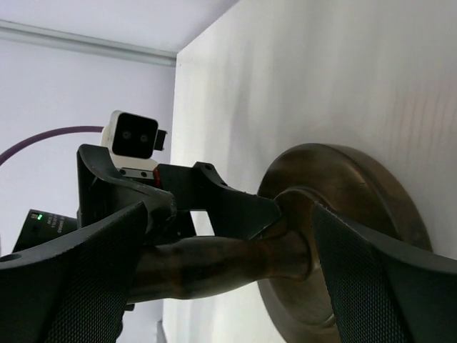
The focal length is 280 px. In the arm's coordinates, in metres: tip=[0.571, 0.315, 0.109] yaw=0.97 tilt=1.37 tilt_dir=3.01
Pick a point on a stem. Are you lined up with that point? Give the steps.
Stem: pixel (214, 264)
Where the gripper would land, going straight down: (349, 207)
Gap right in the picture ≈ -0.019 m
Gap up in the picture ≈ -0.032 m
Picture right, in the arm's axes = (cos(yaw), sin(yaw)) = (cos(0.97), sin(0.97)) = (0.565, 0.825)
Picture up, in the arm's axes = (-sin(yaw), cos(yaw)) = (-0.825, 0.565)
Move = gap right × picture right + gap up × picture up = -0.019 × (0.565, 0.825) + (-0.032) × (-0.825, 0.565) = (0.016, -0.034) m
Target = tip + move = (0.571, 0.315) + (0.016, -0.034) = (0.587, 0.281) m
Length of the move = √(0.016² + (-0.034)²) = 0.038 m
Lined up (within 0.02 m)? 0.038 ≥ 0.02, so no
